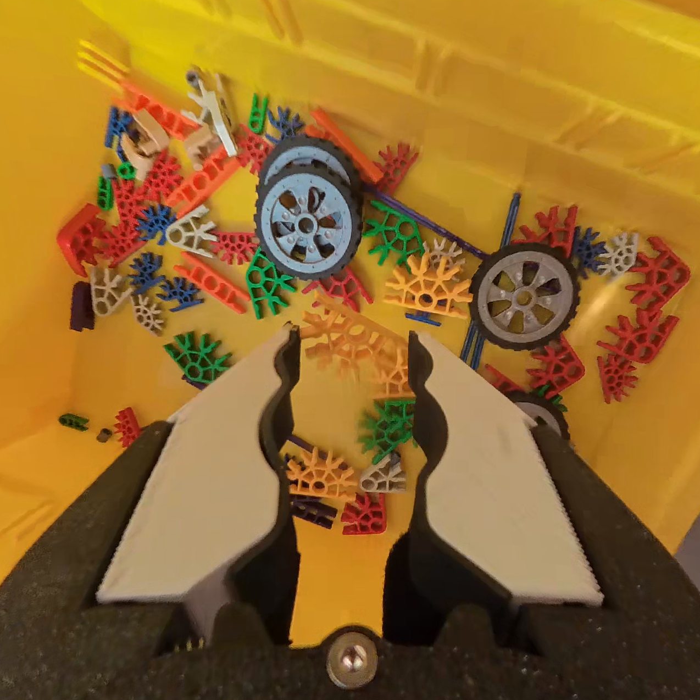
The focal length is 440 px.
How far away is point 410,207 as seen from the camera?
197mm

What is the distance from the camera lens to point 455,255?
190 mm

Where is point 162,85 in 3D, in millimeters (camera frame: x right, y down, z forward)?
(-79, -112, 201)

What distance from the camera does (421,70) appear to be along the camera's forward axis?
0.131 m

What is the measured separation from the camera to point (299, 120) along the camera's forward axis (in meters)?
0.196

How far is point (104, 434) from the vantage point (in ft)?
0.760

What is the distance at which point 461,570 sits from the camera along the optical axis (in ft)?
0.214

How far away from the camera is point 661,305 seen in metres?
0.185

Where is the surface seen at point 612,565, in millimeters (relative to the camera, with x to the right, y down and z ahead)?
(40, 33, 64)

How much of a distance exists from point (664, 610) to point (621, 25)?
10.7 cm

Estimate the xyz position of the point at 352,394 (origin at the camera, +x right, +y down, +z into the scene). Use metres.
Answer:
(0.002, 0.023, 0.214)

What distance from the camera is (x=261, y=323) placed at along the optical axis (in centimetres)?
21.4

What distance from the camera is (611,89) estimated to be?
4.35 inches
